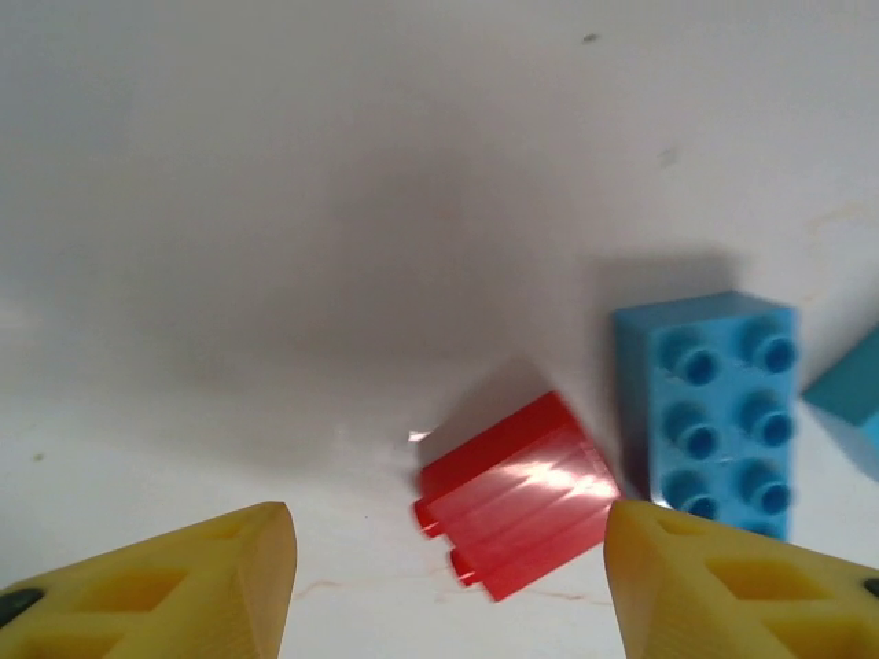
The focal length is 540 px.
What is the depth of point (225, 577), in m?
0.068
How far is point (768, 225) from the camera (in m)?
0.123
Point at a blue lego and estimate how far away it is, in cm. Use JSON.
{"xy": [712, 412], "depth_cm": 11.1}
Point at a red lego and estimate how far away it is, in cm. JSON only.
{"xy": [515, 515], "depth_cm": 11.9}
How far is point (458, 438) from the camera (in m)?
0.129
